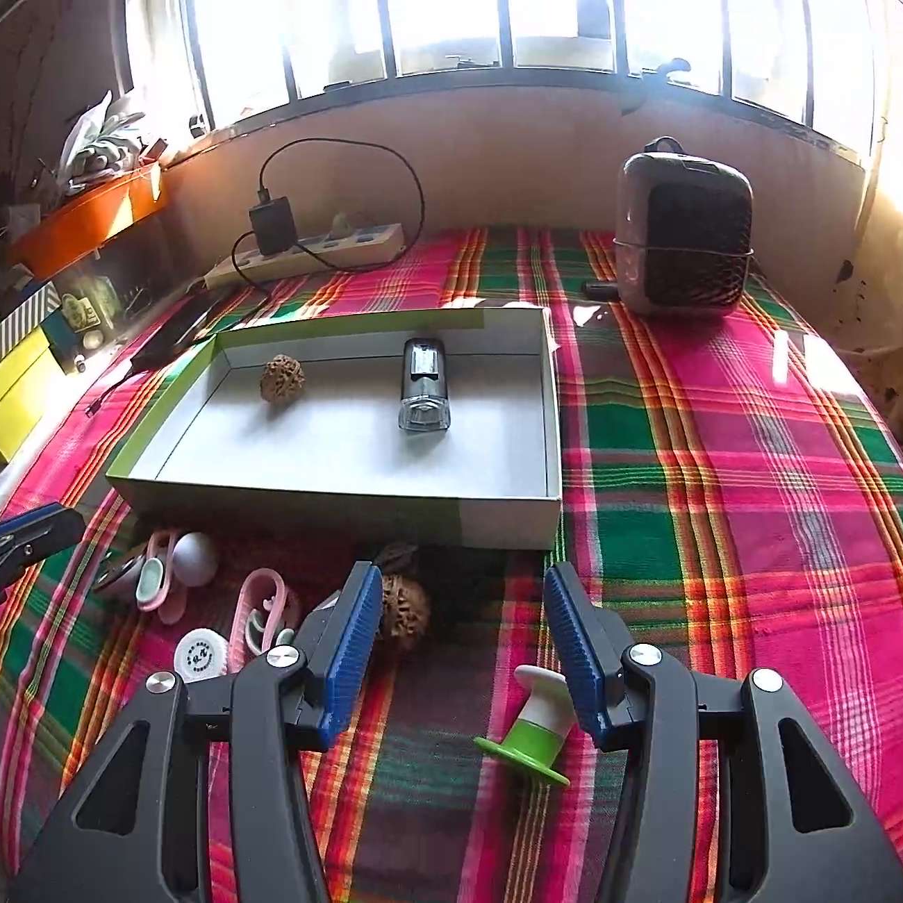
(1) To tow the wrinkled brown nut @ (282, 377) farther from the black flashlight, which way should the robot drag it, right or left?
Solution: left
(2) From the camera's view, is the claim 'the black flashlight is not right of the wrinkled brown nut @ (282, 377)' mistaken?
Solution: yes
